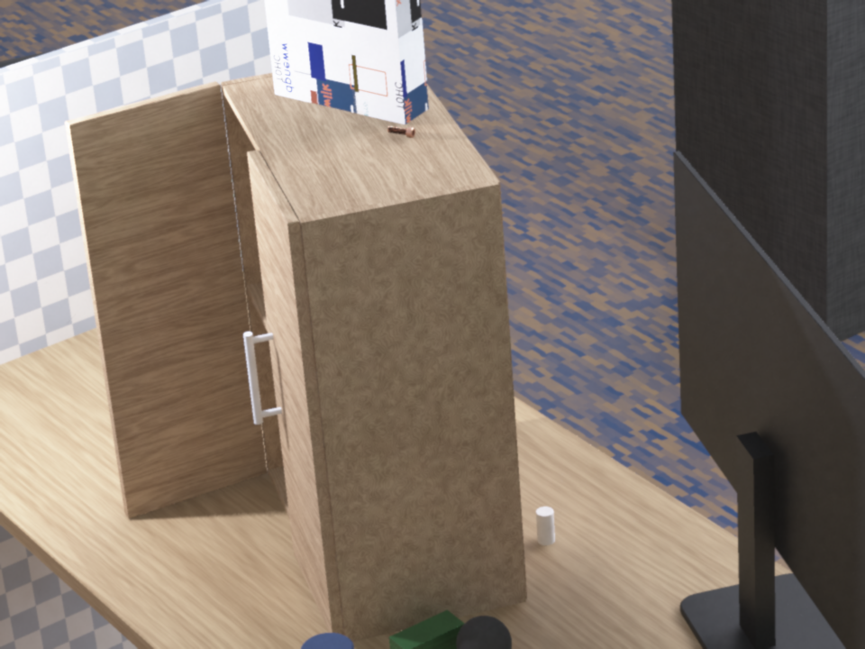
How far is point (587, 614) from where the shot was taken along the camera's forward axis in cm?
328.9

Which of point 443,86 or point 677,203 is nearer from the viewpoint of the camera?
point 677,203

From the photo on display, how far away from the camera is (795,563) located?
3.06 m

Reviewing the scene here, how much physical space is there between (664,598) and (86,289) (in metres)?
1.12

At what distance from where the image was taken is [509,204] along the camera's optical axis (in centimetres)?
626.8

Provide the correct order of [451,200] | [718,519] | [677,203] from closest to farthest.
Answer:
[451,200] < [677,203] < [718,519]

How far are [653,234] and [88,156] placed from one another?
293.9 cm

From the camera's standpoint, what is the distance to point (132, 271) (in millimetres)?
3392

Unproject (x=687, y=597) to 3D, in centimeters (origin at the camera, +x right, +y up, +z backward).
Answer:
(31.5, -33.6, -328.8)

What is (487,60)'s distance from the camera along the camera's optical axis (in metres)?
7.00

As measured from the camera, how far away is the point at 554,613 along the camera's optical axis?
3295 millimetres

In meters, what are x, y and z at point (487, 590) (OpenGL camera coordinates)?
(0.068, -0.329, -3.297)

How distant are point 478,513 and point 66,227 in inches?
38.41

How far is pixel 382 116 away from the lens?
3210 millimetres

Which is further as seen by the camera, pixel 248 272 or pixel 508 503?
pixel 248 272

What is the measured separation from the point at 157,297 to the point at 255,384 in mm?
232

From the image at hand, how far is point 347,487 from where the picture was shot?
3167 millimetres
